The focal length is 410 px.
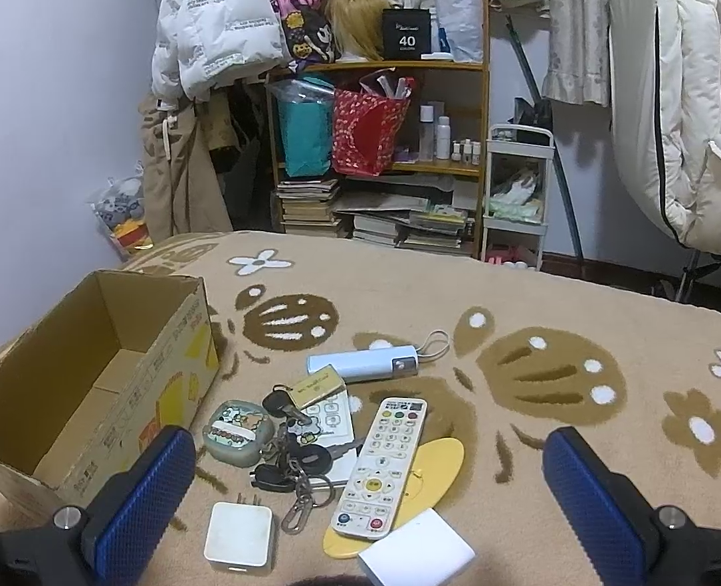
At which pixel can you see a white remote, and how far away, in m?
(379, 466), 0.284 m

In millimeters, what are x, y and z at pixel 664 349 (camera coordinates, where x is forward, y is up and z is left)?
(398, -65, -372)

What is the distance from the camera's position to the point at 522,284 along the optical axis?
55.1 centimetres

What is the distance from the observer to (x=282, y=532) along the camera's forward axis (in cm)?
25.8

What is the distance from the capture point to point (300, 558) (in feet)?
0.785

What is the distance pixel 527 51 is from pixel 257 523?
56.63 inches

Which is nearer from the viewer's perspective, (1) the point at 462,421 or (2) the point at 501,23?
(1) the point at 462,421

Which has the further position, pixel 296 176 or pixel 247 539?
pixel 296 176

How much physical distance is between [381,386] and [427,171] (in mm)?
922

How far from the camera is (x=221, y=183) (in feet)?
4.332

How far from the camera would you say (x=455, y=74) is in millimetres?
1172

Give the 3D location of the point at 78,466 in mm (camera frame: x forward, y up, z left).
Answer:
(181, -98, 165)

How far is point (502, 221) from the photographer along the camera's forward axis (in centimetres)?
112.6

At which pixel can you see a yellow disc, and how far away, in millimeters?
(431, 471), 297 millimeters

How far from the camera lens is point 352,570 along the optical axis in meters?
0.231

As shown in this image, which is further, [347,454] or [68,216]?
[68,216]

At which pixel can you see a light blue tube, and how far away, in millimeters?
[361, 363], 386 millimeters

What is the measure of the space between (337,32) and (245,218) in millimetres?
744

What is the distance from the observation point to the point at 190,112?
3.716ft

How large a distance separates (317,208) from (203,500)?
1.125 meters
